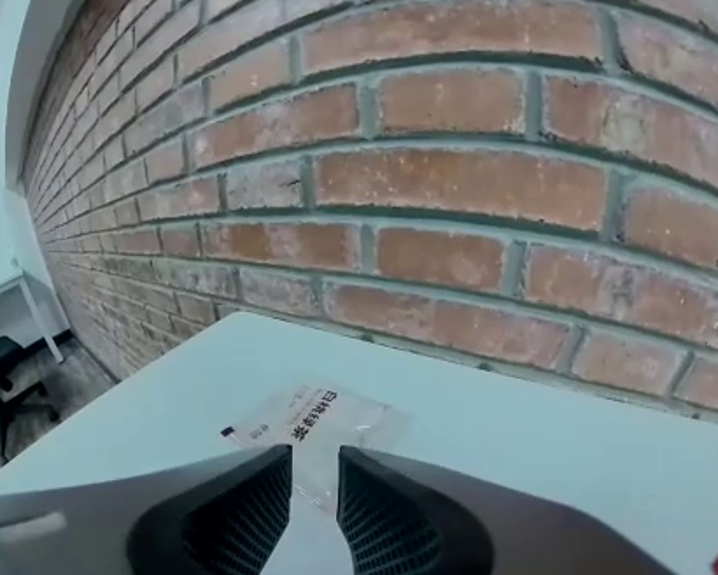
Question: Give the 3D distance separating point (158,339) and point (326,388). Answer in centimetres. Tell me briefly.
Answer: roughly 55.1 centimeters

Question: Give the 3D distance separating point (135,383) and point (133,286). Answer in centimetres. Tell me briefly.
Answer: roughly 42.7 centimeters

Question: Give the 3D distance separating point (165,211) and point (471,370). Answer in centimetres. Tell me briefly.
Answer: roughly 45.3 centimeters

